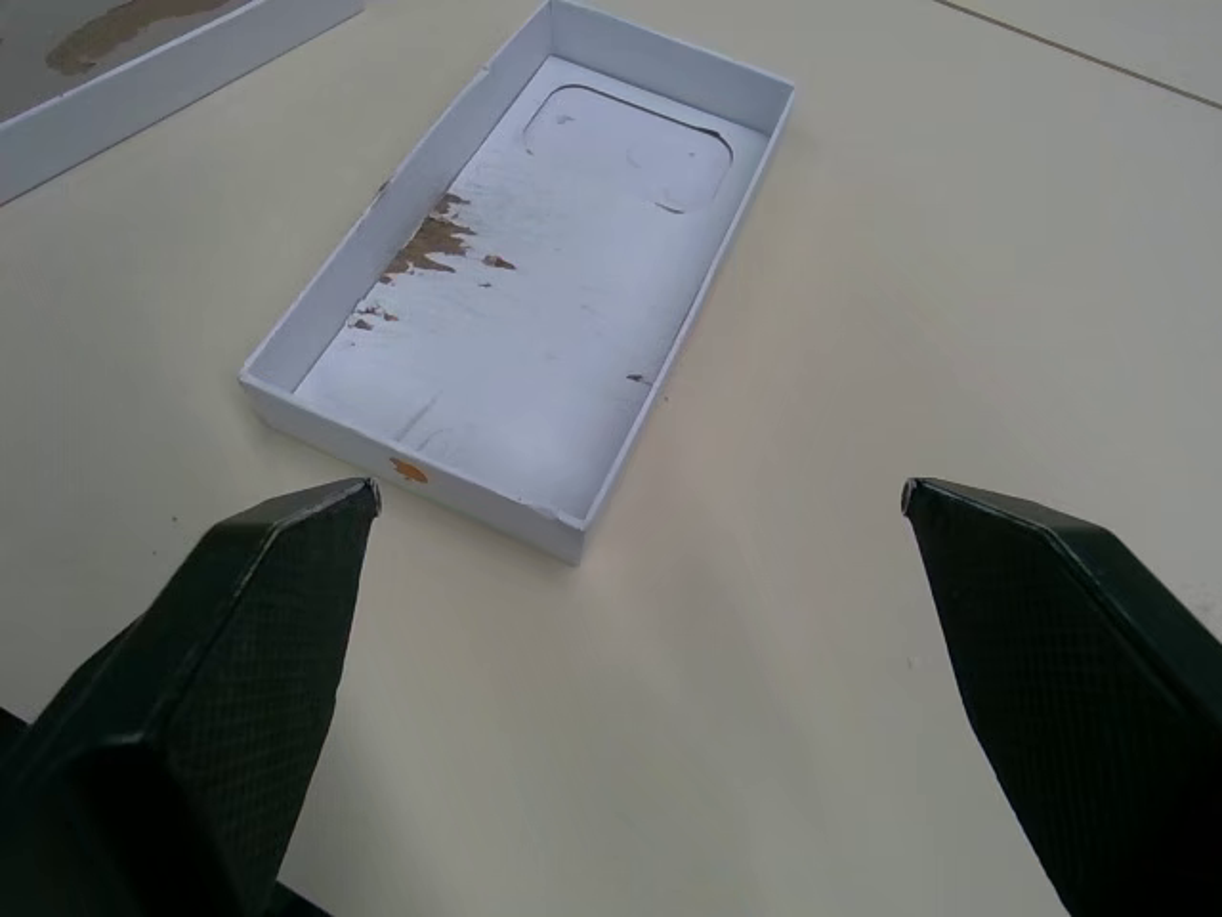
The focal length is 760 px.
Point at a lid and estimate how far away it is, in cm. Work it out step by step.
Pixel: (527, 266)
Edge pixels: (385, 185), (687, 328)
Apparent span = sqrt((687 - 385)^2 + (328 - 185)^2) = 334 px
Real span: about 9.9 cm
Depth = focal length * real span / apparent span = 760 * 9.9 / 334 = 22.5 cm
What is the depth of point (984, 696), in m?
0.082
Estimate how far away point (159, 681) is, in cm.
5.7
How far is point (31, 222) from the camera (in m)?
0.229
